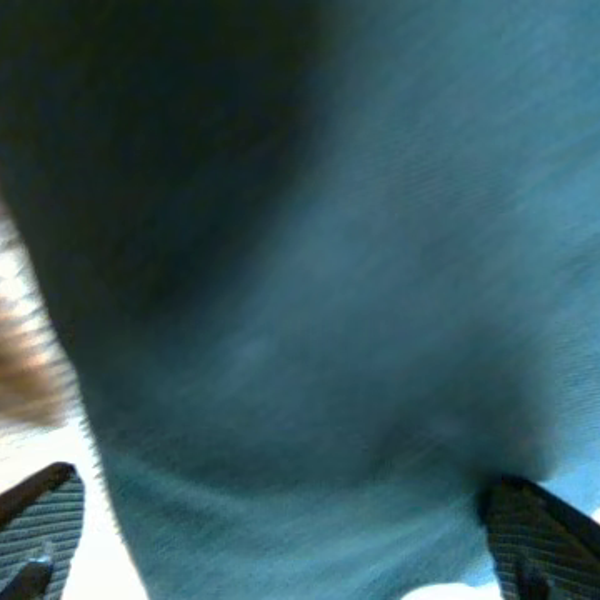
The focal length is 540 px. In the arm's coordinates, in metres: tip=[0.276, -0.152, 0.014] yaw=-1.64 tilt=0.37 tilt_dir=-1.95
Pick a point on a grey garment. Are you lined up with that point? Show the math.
Grey garment: at (419, 227)
Spot straight below the gripper: (256, 424)
Offset right in the picture ≈ 0.032 m
Offset up in the picture ≈ 0.038 m
Picture right, in the arm's axes = (cos(yaw), sin(yaw)) = (cos(-1.64), sin(-1.64)) = (-0.069, -0.998)
Picture up, in the arm's axes = (-sin(yaw), cos(yaw)) = (0.998, -0.069)
Move = offset right · picture right + offset up · picture up = 0.032 · (-0.069, -0.998) + 0.038 · (0.998, -0.069) = (0.036, -0.035) m
Target = tip + move = (0.276, -0.152) + (0.036, -0.035) = (0.312, -0.187) m
Distance to move = √(0.036² + (-0.035)²) = 0.050 m
Lined up (within 0.02 m)? 0.050 ≥ 0.02, so no
